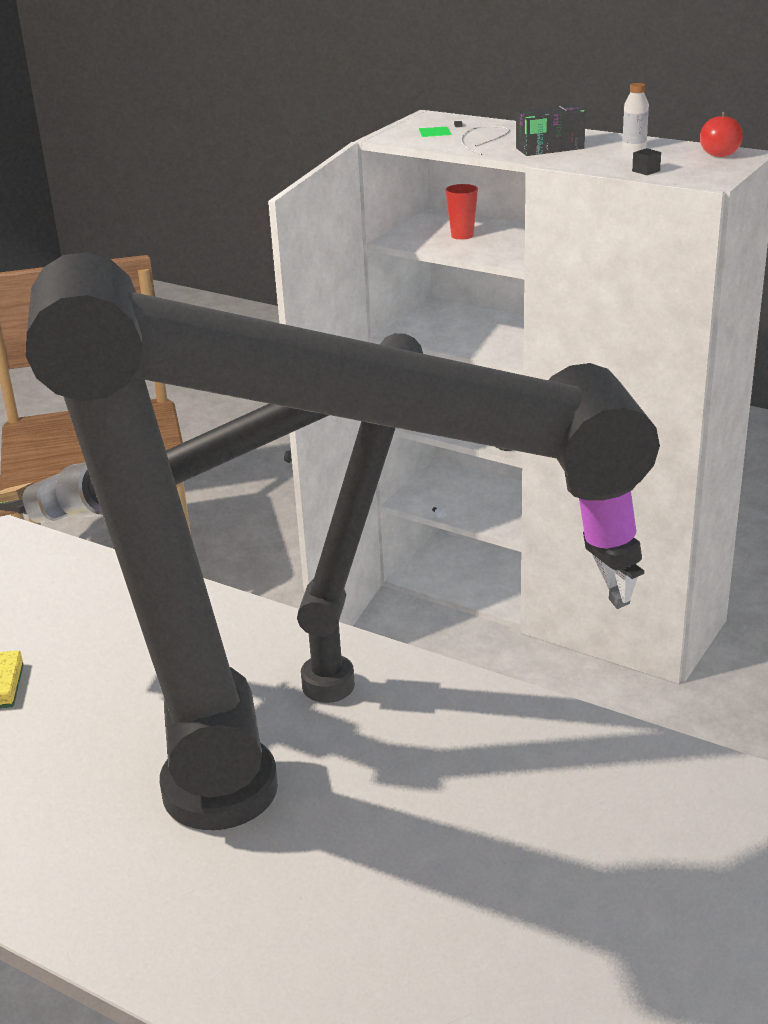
Which has the larger depth value, point column 243, row 735 or point column 34, row 39?
Options: point column 34, row 39 | point column 243, row 735
point column 34, row 39
Okay, point column 592, row 683 versus point column 181, row 542: which one's closer to the camera?
Options: point column 592, row 683 | point column 181, row 542
point column 181, row 542
I need to know: is point column 585, row 535 nearer the camera than point column 172, row 391 is?
Options: No | Yes
Yes
Checking: how far is point column 172, row 391 from point column 350, row 613?
Options: 1.56 metres | 5.16 metres | 2.83 metres | 0.85 metres
1.56 metres
What's the depth to point column 350, row 613?
Options: 3.34 metres | 11.72 metres | 6.26 metres | 21.95 metres
3.34 metres
Determine the distance from point column 34, row 39 to point column 585, row 535.
Options: 7.26 metres | 11.88 metres | 4.43 metres | 19.45 metres
4.43 metres
